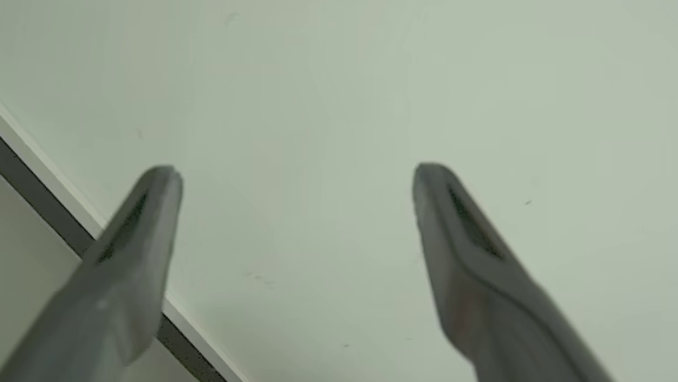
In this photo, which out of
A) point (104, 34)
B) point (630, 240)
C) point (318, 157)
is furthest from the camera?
point (630, 240)

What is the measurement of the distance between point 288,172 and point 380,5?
0.241 metres

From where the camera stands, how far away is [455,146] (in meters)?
0.712

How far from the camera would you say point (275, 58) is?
620mm

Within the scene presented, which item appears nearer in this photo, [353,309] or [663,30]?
[663,30]

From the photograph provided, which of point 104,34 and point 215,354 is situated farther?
point 215,354

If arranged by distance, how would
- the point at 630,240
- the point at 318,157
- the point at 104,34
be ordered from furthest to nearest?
the point at 630,240
the point at 318,157
the point at 104,34

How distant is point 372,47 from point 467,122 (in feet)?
0.498

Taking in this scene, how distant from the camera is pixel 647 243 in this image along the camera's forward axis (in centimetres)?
83.4

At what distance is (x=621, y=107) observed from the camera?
689 mm

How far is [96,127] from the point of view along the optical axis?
26.00 inches

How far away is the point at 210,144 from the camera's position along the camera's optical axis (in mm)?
689

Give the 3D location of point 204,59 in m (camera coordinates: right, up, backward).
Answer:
(-0.148, 0.142, -0.613)

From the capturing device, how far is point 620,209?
794 mm

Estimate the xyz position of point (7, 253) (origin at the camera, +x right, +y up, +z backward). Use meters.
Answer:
(-0.386, -0.075, -0.656)

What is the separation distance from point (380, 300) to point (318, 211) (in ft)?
0.642

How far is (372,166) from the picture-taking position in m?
0.723

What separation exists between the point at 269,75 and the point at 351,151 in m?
0.143

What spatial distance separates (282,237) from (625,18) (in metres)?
0.482

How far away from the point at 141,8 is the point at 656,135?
24.05 inches

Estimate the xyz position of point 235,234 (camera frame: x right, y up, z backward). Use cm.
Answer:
(-14.0, -5.8, -78.6)

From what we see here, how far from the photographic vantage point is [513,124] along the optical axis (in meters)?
0.696

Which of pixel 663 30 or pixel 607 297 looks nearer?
pixel 663 30
